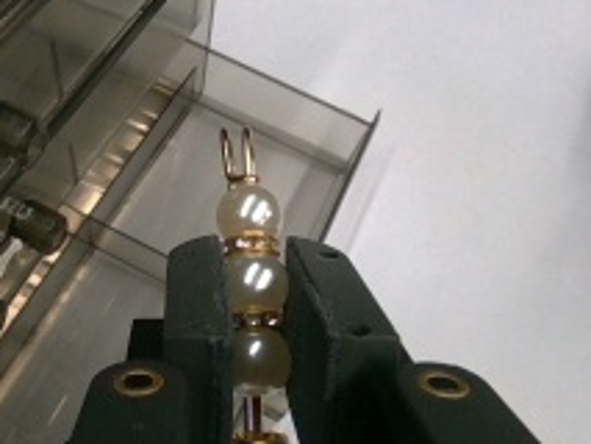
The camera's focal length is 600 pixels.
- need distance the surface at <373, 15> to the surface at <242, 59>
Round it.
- roughly 7 cm
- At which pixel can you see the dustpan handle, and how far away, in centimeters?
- not in the image
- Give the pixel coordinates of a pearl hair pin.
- <251, 334>
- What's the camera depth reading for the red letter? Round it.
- not in the image
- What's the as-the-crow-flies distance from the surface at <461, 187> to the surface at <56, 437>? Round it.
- roughly 17 cm
